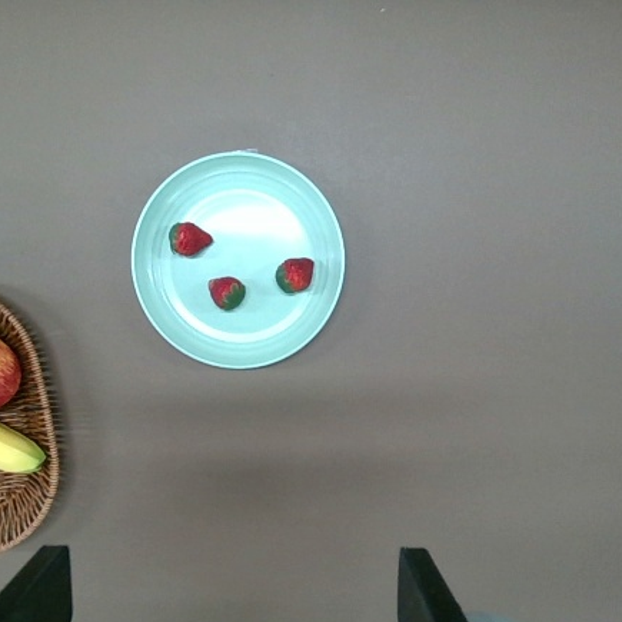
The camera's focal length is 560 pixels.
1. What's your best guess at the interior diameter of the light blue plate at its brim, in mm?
187
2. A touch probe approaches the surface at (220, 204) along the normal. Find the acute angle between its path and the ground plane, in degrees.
87
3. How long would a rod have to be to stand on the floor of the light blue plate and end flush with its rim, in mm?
16
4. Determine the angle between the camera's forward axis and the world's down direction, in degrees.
4
